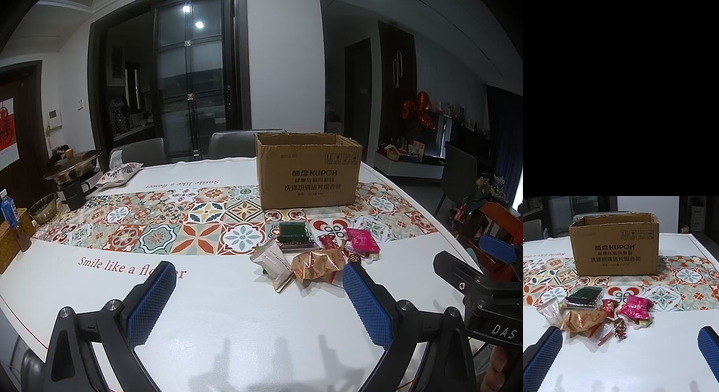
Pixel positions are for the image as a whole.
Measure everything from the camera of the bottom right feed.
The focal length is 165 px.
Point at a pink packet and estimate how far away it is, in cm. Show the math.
Location: (636, 308)
Endpoints: (623, 304), (648, 312)
Apparent span = √((648 - 623)² + (312 - 304)²) = 26 px
Physical span ≈ 5.1 cm
Depth = focal length × physical span / apparent span = 165 × 5.1 / 26 = 32.4 cm
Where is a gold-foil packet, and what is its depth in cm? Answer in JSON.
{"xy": [585, 318], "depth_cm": 26.4}
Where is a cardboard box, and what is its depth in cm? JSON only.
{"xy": [614, 246], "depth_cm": 41.9}
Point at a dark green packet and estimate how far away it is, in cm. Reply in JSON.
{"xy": [585, 295], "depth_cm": 36.0}
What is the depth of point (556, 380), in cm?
20.6
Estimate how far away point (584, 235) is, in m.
0.404
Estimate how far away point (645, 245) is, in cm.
41.3
